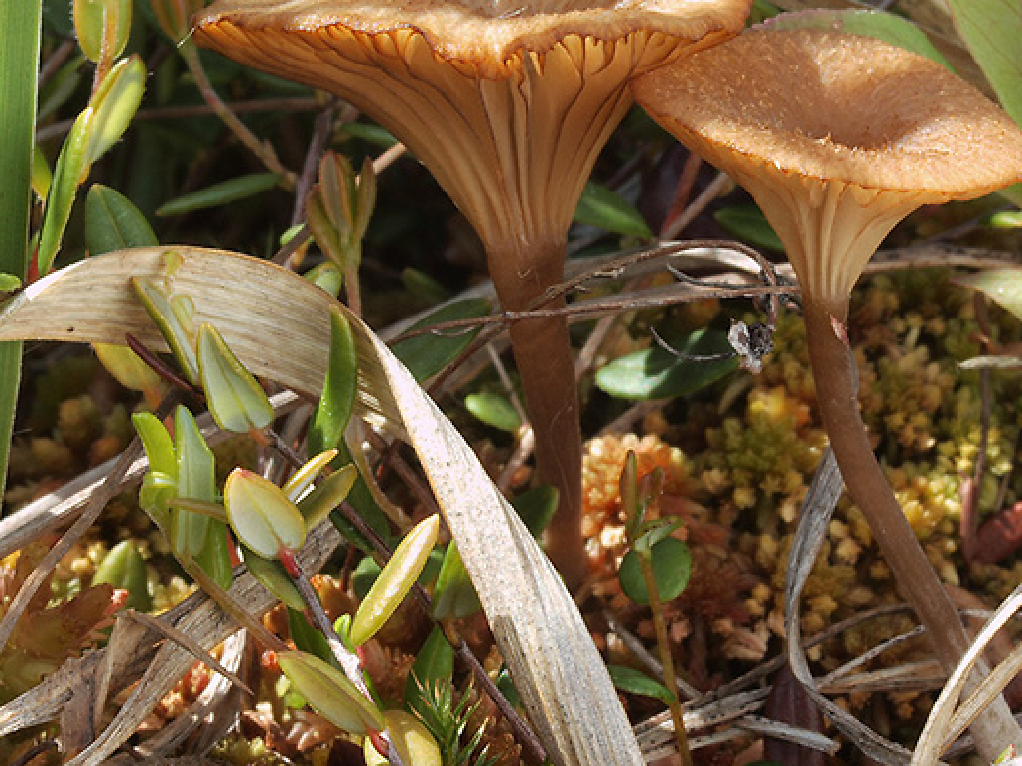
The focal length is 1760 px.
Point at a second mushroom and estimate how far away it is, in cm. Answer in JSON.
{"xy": [836, 217], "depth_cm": 9.6}
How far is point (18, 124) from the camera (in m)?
0.10
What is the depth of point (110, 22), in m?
0.10
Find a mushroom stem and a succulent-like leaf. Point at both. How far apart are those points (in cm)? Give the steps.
Mushroom stem: pixel (888, 509), depth ≈ 10.3 cm
Succulent-like leaf: pixel (64, 189), depth ≈ 9.5 cm
Difference across the image ≈ 4.9 cm
Depth difference = 10.3 − 9.5 = 0.8 cm
Straight-line distance = √(difference across the image² + depth difference²) = √(4.9² + 0.8²) = 5.0 cm
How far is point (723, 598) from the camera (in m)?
0.12
